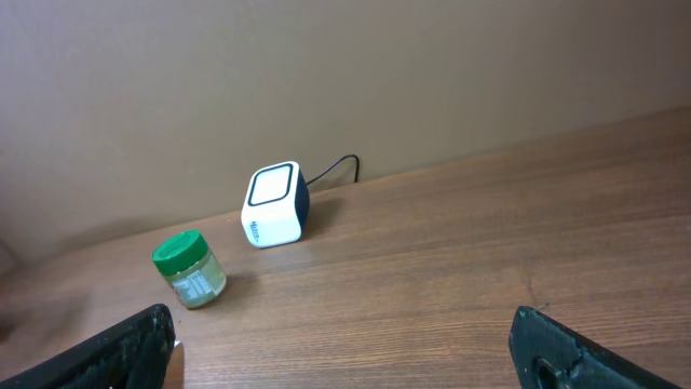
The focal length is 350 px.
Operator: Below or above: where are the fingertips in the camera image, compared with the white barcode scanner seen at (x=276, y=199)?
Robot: The fingertips appear below the white barcode scanner seen at (x=276, y=199) in the camera image.
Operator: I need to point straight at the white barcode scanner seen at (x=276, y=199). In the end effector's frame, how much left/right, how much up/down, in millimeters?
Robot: In the gripper's frame, pointing the fingers straight at the white barcode scanner seen at (x=276, y=199) calls for a shift of 100mm to the left and 154mm down.
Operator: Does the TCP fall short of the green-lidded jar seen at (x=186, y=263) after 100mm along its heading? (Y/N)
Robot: Y.
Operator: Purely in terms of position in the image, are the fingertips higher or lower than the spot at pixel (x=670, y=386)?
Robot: The fingertips are higher in the image.
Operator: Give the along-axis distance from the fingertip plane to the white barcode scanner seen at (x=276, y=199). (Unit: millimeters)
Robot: The gripper's remaining advance to be level with the white barcode scanner seen at (x=276, y=199) is 400mm.
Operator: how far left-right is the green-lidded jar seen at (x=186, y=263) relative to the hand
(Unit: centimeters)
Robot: The left-right offset of the green-lidded jar seen at (x=186, y=263) with respect to the end effector is 19.3cm to the left.
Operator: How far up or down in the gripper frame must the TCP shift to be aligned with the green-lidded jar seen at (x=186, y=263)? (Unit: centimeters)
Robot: The TCP, moving up or down in the gripper's own frame to center on the green-lidded jar seen at (x=186, y=263), needs to go 18.4cm down.
